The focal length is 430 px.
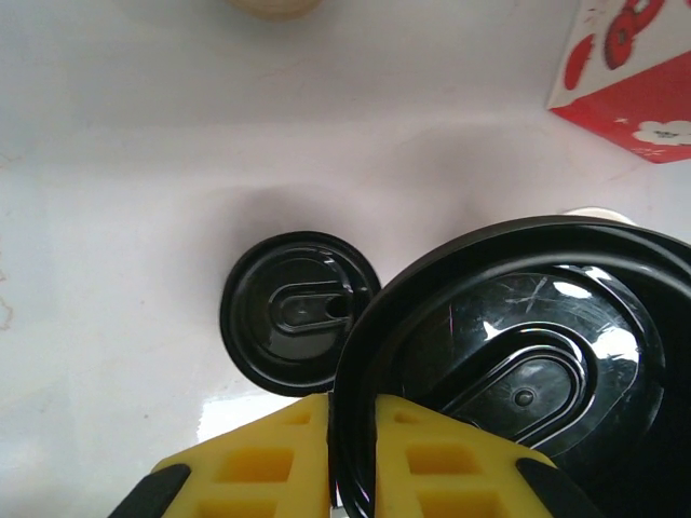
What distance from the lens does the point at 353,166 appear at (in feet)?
0.942

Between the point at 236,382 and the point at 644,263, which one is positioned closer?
the point at 644,263

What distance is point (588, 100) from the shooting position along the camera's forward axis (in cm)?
28.1

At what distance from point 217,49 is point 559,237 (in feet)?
0.841

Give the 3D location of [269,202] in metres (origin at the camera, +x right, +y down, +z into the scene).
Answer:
(-0.050, -0.037, 0.277)

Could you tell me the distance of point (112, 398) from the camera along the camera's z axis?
0.263 metres

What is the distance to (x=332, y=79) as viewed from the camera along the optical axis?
282 millimetres

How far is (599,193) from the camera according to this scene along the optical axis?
0.326 m

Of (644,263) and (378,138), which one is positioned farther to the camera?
(378,138)

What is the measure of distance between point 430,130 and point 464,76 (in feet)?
0.155

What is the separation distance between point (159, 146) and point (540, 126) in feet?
0.876

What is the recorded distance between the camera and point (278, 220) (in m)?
0.279

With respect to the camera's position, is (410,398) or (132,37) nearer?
(410,398)

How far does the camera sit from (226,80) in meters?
0.268

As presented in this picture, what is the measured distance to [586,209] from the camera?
0.325m

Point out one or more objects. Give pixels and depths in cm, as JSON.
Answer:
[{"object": "black lid", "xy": [518, 378], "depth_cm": 10.7}]

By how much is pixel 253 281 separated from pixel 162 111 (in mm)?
128

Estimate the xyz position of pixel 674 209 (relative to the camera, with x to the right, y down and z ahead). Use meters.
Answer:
(0.266, -0.039, 0.341)
